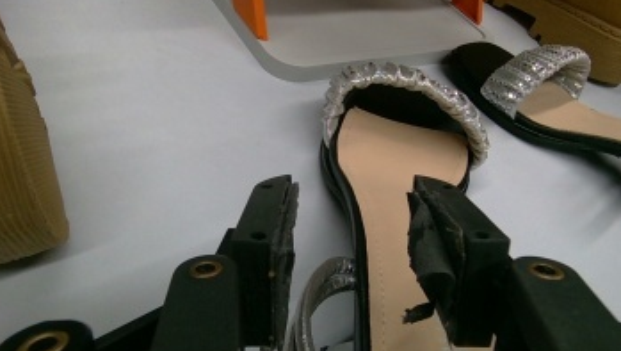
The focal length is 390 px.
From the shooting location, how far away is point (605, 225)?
0.799 ft

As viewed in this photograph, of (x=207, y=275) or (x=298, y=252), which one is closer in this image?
(x=207, y=275)

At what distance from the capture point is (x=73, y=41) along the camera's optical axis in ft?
0.723

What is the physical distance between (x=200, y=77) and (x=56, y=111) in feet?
0.249

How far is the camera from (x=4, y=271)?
13.4cm

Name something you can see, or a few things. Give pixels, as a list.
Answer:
- loose strap [308,319]

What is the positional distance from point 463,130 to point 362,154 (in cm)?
8.2

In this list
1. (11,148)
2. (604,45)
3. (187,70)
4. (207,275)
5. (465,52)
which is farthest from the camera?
(604,45)

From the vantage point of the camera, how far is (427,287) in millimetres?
80

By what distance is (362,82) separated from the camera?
0.197m

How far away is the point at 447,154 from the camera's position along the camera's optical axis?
8.65 inches

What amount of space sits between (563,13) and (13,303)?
487mm

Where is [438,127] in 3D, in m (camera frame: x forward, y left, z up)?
(0.239, -0.079, 0.030)

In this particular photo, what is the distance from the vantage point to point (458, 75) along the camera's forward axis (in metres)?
0.304

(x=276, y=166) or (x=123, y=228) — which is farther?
(x=276, y=166)

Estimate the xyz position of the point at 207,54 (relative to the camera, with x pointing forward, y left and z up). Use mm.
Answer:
(246, 64, 76)

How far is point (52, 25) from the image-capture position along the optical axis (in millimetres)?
224

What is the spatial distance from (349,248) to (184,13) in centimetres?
19.9
